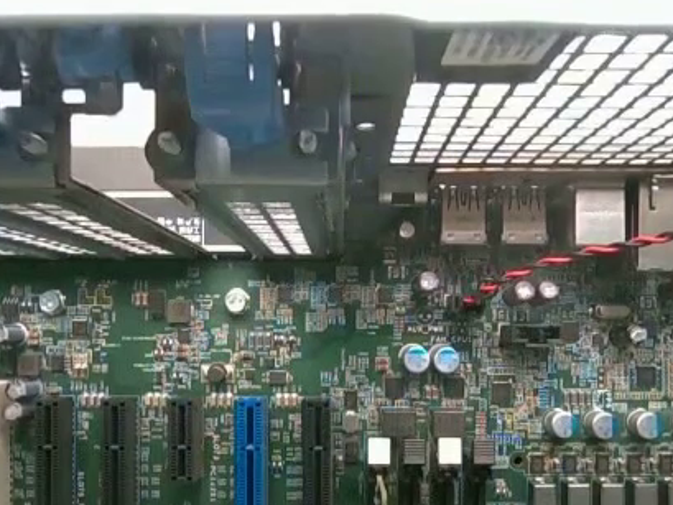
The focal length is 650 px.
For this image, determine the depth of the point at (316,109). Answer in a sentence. The depth of the point at (316,109) is 9.9 centimeters.
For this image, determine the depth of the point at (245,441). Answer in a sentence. The depth of the point at (245,441) is 19.2 centimeters.
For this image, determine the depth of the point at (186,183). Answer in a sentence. The depth of the point at (186,183) is 10.1 centimeters.
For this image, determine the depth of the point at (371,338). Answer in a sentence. The depth of the point at (371,338) is 20.4 centimeters.
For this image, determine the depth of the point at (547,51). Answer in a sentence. The depth of the point at (547,51) is 7.3 centimeters.
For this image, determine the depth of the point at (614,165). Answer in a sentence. The depth of the point at (614,165) is 17.3 centimeters.
